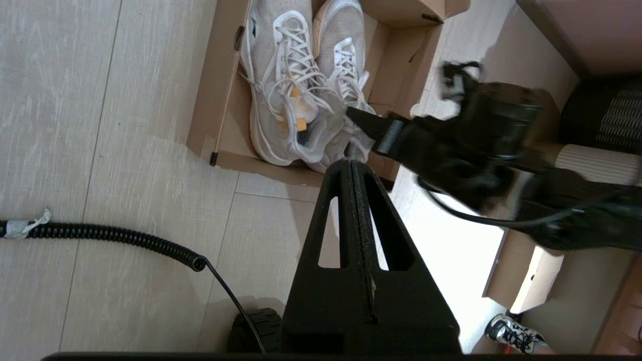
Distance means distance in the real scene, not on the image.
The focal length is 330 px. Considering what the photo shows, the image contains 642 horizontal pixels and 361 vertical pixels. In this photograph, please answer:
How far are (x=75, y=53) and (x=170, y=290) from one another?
35.1cm

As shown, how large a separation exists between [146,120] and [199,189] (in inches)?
4.82

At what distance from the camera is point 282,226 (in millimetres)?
601

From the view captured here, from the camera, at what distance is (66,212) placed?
1.345ft

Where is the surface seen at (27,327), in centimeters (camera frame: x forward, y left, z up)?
(42.0, 38.0, -18.5)

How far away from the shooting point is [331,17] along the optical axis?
1.580ft

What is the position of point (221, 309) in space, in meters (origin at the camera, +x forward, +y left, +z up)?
(0.577, 0.177, -0.222)

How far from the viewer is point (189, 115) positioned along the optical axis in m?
0.461

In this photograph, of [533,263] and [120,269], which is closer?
[120,269]

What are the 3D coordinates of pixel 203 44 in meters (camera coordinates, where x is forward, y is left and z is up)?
(0.444, 0.161, 0.191)

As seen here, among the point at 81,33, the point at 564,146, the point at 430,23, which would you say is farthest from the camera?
the point at 564,146

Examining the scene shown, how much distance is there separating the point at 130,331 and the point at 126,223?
0.177m

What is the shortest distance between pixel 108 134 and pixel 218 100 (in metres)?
0.148

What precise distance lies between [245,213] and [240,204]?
0.80 inches

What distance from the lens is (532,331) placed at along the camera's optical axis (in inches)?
50.02

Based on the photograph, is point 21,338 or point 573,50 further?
point 573,50

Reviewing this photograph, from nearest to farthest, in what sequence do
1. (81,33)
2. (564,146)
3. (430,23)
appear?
1. (81,33)
2. (430,23)
3. (564,146)

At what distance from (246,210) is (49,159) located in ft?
0.877

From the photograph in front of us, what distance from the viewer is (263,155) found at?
1.644 ft

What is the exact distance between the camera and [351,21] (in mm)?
493

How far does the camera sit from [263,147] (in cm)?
48.9

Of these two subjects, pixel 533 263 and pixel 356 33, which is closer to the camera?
pixel 356 33

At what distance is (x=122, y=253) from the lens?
0.460 metres
